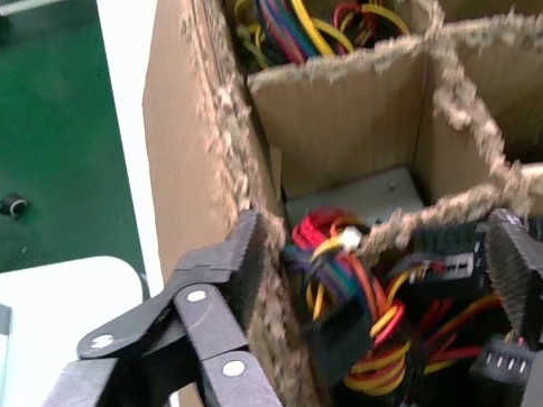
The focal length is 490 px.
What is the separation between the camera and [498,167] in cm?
18.5

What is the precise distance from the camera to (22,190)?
1.458 meters

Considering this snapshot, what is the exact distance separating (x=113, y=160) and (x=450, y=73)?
52.63 inches

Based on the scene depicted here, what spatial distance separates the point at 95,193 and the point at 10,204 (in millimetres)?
212

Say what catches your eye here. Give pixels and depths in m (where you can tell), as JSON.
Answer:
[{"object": "ragged dividers", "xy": [458, 105], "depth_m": 0.208}, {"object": "cardboard box", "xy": [189, 139], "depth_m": 0.218}, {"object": "power supply", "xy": [390, 331]}]

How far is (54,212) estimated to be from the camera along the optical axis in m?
1.410

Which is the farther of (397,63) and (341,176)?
(341,176)

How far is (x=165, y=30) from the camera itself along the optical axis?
0.849ft

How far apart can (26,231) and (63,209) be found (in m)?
0.108

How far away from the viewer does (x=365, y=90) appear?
0.232 meters

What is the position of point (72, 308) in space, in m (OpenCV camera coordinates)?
(-0.367, 0.198, 0.974)

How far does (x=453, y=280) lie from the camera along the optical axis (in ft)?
0.593

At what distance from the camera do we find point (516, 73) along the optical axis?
0.243 meters

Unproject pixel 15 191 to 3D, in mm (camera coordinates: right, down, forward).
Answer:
(-697, -34, 1460)

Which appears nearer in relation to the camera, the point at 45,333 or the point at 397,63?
the point at 397,63

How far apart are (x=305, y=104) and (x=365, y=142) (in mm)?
51

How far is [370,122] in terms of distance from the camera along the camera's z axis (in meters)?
0.254

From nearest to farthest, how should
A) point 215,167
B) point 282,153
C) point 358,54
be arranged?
1. point 215,167
2. point 358,54
3. point 282,153
